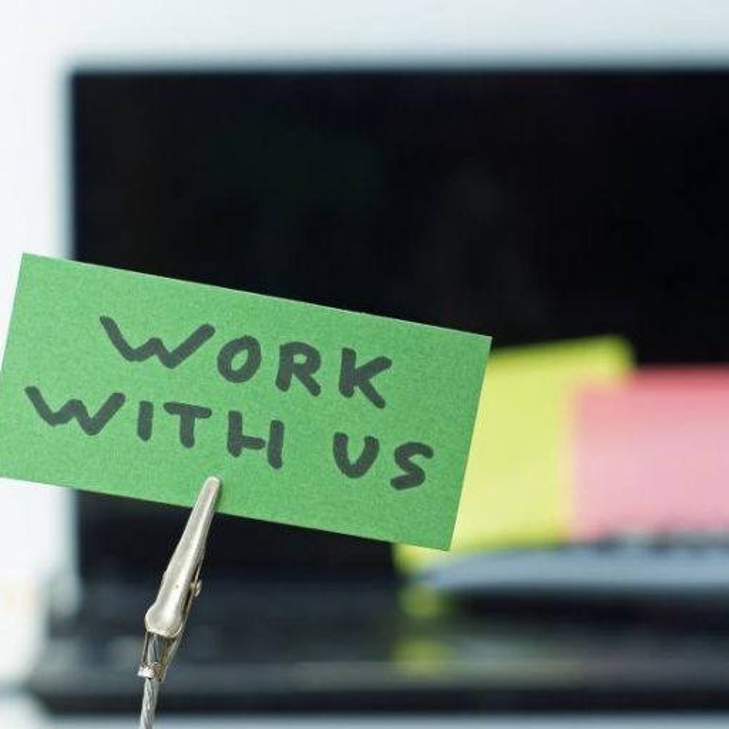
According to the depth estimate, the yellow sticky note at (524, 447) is 34.5 inches from the camera.
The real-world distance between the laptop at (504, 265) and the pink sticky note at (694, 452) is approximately 3.7 inches.
